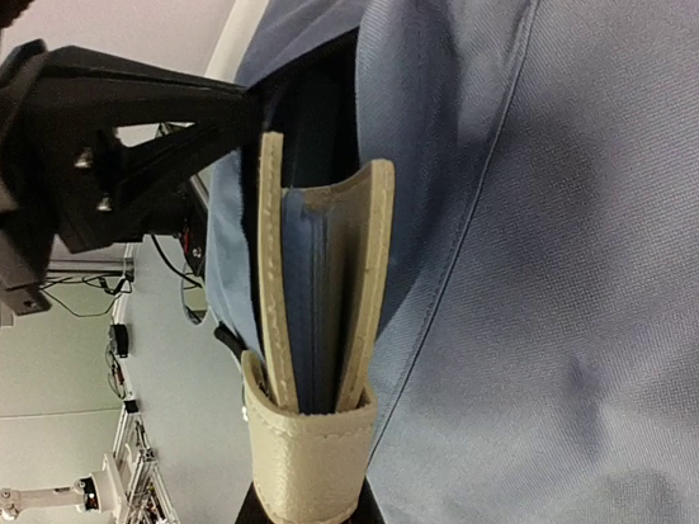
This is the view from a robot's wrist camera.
the point at column 613, row 481 z-depth - 12.9 cm
closer to camera (the point at column 283, row 458 vs the point at column 499, row 33) - the point at column 283, row 458
camera proximity the point at column 202, row 164 vs the point at column 325, row 468 - the point at column 325, row 468
lens-to-point at column 450, row 75 distance - 15.4 cm
the point at column 579, row 221 depth value - 14.1 cm
